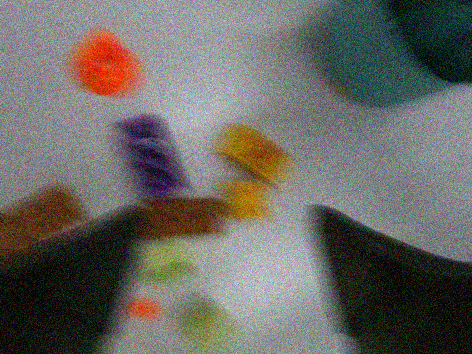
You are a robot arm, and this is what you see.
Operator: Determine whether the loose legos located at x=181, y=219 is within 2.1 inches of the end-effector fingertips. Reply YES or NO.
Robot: NO
